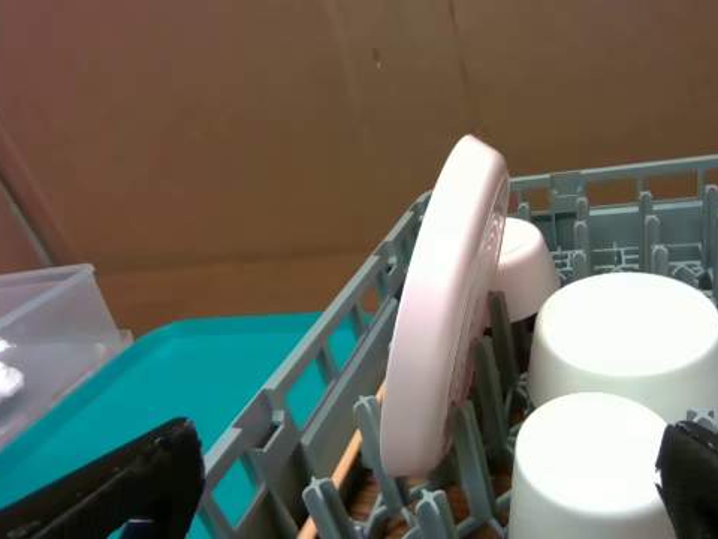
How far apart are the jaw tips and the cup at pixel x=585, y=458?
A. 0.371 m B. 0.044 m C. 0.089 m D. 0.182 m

C.

